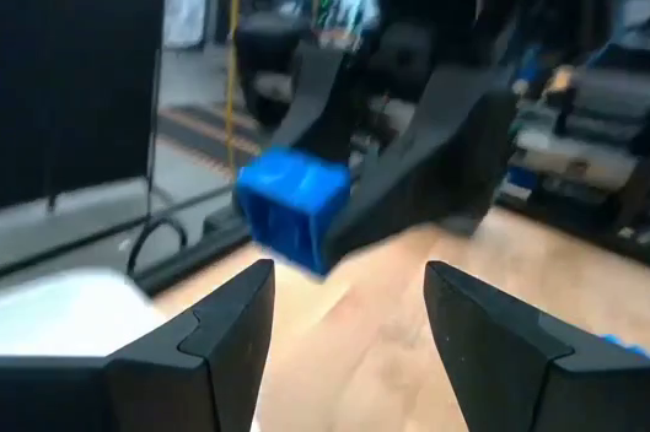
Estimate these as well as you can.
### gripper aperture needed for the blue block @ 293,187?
The blue block @ 293,187: about 3.2cm.

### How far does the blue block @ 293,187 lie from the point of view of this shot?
Looks like 12.2cm.

